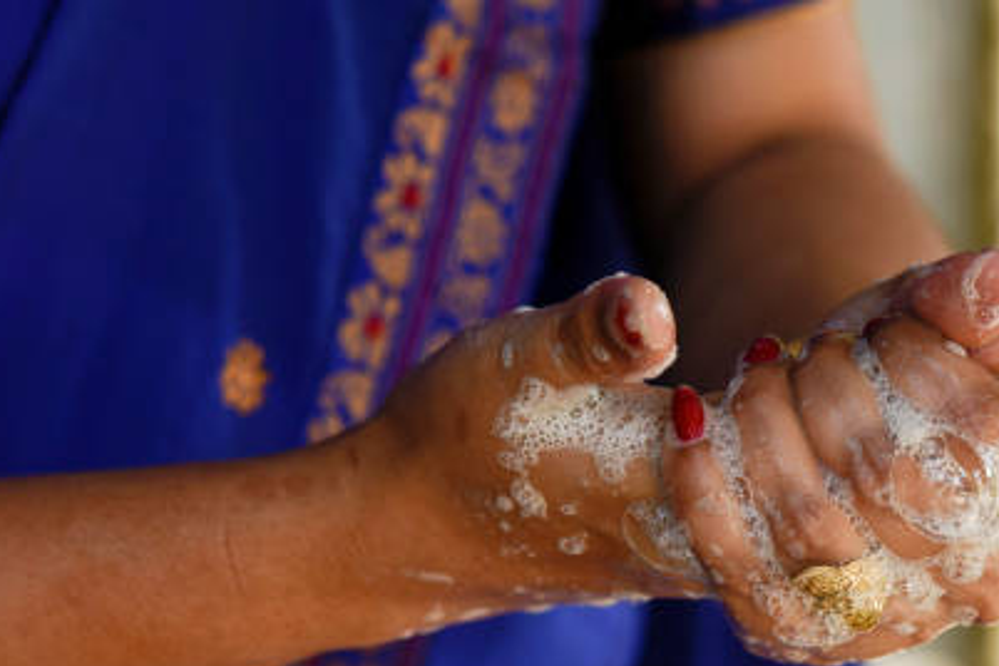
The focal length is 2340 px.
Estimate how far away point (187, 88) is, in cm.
63.1
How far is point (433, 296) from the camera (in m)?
0.662
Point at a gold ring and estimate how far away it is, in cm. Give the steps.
Location: (848, 590)
Opposite edges: (793, 580), (885, 600)
Size in pixels = √((885 - 793)² + (600 - 580)²) = 94 px
Actual size ≈ 2.0 cm
Depth = focal length × actual size / size in pixels = 2340 × 2.0 / 94 = 49.8 cm
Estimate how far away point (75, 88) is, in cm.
61.4
